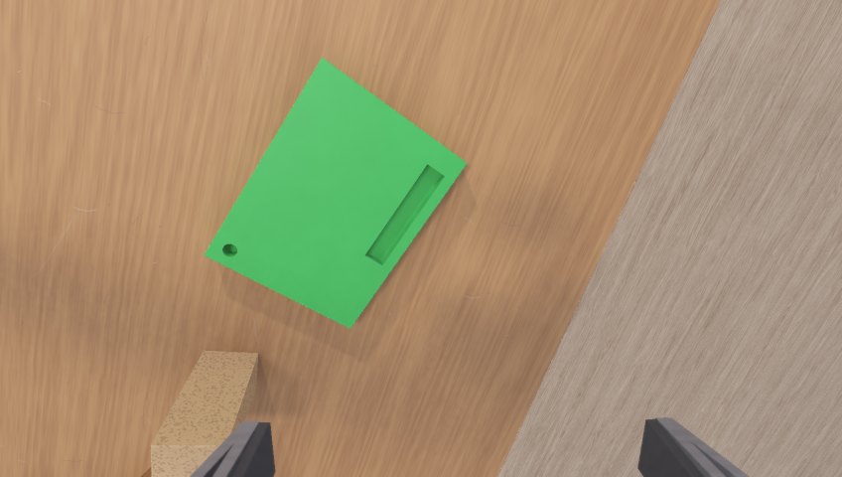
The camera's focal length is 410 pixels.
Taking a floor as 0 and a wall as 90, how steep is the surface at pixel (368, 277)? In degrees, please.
~0°

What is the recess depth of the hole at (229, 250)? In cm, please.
~1 centimetre

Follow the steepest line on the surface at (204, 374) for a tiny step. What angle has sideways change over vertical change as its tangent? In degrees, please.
~0°

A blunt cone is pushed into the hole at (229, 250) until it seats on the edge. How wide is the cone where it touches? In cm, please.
~1 centimetre

